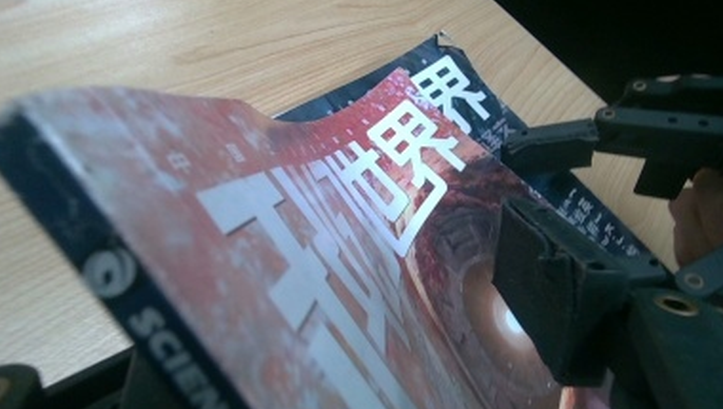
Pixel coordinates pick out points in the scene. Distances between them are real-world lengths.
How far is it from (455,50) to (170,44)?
0.144 meters

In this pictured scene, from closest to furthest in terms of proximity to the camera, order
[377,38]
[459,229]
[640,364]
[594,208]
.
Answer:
[640,364] < [459,229] < [594,208] < [377,38]

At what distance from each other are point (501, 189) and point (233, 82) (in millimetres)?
133

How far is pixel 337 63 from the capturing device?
0.760 feet

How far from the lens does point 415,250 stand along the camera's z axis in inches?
5.85

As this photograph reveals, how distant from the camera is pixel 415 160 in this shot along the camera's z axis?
0.562ft

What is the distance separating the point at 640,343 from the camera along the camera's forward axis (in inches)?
2.46

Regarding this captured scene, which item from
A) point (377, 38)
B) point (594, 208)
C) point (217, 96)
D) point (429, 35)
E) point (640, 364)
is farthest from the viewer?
point (429, 35)

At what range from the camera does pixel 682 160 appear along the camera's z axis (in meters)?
0.170

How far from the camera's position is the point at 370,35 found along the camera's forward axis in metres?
0.257

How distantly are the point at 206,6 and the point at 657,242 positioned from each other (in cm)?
31.3

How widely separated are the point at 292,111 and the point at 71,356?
110mm

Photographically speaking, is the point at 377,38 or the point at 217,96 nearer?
the point at 217,96

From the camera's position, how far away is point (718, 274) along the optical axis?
0.129 m

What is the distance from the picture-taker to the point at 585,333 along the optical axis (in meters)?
0.074

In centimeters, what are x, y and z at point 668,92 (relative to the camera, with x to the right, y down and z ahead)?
(13.0, -4.7, 17.4)

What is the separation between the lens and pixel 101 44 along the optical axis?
176mm

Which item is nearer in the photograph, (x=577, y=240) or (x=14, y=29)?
(x=577, y=240)

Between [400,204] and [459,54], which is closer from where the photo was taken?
[400,204]

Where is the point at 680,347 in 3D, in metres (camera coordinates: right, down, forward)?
(0.045, 0.020, 0.058)

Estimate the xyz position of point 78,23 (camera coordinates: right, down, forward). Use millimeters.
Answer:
(-123, -79, 177)

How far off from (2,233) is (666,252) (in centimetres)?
34.9

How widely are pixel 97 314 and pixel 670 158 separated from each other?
0.222 metres
